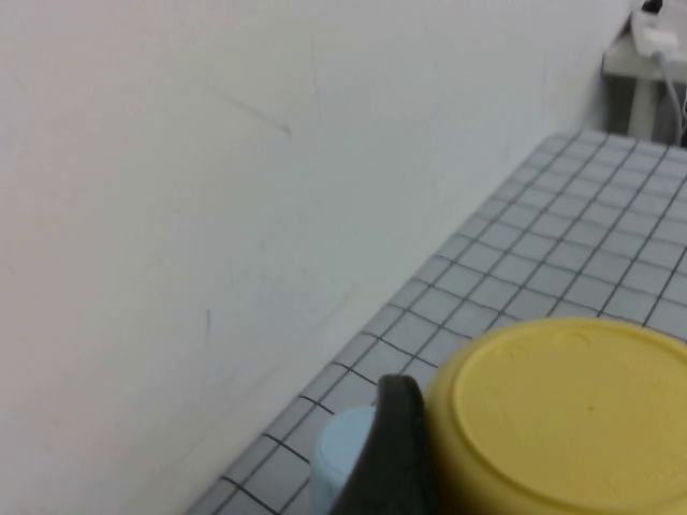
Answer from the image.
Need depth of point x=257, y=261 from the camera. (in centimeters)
Estimated at 51.6 cm.

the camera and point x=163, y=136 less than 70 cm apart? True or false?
True

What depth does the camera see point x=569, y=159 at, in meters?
0.946 m from the camera.

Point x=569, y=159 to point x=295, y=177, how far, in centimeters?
Best guess: 56.8 cm.

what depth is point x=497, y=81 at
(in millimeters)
735 mm from the camera.

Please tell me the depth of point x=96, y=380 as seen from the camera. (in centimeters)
Around 43.0 cm.

